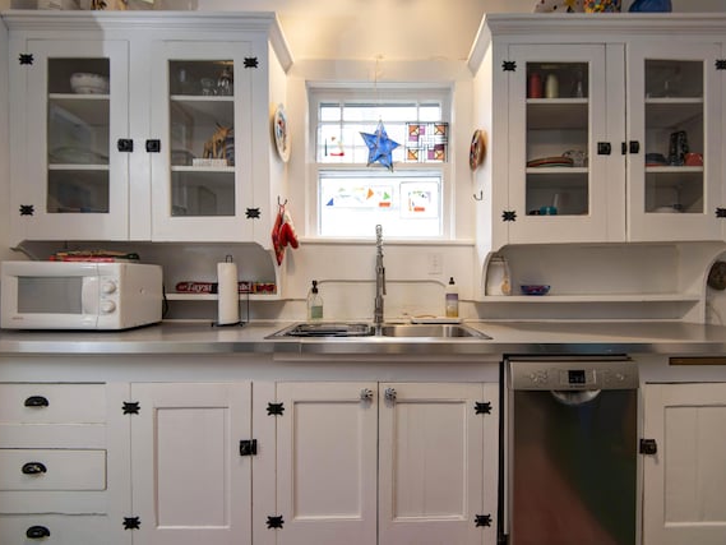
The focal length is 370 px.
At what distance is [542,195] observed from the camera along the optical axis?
1.72 m

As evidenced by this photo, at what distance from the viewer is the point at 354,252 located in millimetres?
2005

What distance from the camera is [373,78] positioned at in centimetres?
203

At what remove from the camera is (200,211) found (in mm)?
1744

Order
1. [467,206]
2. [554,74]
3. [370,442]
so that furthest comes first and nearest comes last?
[467,206] > [554,74] > [370,442]

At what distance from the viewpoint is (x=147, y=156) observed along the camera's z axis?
1709 mm

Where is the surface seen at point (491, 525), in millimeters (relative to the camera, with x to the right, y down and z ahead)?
(477, 932, 1354)

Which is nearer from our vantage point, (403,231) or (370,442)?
(370,442)

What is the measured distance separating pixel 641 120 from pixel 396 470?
5.97ft

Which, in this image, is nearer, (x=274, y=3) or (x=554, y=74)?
(x=554, y=74)

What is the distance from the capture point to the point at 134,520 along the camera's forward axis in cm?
138

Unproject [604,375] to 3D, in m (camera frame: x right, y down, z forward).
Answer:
(0.86, 0.37, 1.29)

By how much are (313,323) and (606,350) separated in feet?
4.19

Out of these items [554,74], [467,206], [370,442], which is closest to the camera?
[370,442]

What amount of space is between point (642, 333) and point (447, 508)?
3.53 feet

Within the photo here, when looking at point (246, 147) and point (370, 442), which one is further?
point (246, 147)

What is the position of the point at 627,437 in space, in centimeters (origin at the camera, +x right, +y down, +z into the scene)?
(95, 59, 130)

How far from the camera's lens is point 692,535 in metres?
1.34

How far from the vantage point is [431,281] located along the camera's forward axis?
2.00 metres

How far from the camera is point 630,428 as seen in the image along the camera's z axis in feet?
4.26

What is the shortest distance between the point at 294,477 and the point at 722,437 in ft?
5.24

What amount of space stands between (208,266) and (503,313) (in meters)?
1.61

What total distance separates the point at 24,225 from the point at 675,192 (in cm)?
298
